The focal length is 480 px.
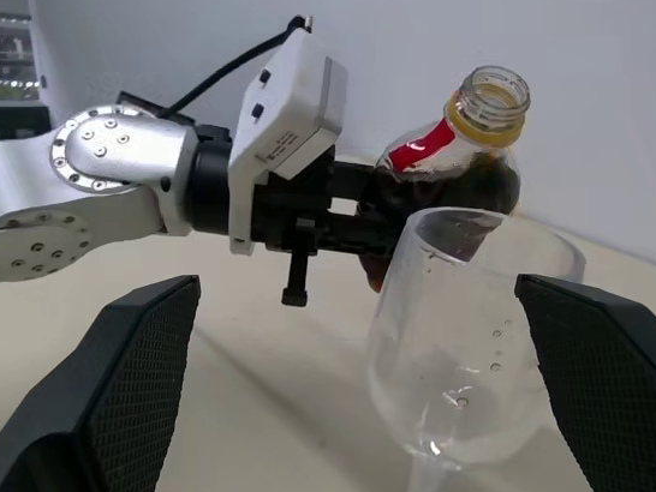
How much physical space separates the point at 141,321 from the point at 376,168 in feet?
0.57

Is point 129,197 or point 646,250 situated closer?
point 129,197

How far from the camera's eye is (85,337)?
0.230 ft

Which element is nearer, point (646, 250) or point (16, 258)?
point (16, 258)

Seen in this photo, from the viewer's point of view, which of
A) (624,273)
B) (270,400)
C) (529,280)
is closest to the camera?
(529,280)

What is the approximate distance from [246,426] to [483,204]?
0.651 ft

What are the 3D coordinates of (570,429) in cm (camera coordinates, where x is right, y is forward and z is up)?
(4.3, 8.5, -3.3)

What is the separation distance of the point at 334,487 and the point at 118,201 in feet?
0.64

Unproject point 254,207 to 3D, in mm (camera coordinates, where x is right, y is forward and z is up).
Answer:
(-35, 224, 19)

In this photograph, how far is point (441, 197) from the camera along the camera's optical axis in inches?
8.62

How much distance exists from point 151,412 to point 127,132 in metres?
0.18

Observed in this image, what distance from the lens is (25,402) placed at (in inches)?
2.32

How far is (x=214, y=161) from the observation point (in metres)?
0.23

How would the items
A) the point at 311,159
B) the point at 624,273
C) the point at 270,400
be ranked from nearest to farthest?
1. the point at 311,159
2. the point at 270,400
3. the point at 624,273

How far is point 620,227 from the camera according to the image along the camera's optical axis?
0.58 meters

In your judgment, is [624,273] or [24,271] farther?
[624,273]

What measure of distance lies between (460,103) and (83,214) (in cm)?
17.7

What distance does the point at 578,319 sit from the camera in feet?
0.28

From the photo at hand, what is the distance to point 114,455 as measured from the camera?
2.46 inches

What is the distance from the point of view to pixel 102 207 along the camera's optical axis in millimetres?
218

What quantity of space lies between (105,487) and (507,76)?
19.4 cm

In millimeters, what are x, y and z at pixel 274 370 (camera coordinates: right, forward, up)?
(-39, 346, -91)

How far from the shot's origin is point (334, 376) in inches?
13.68
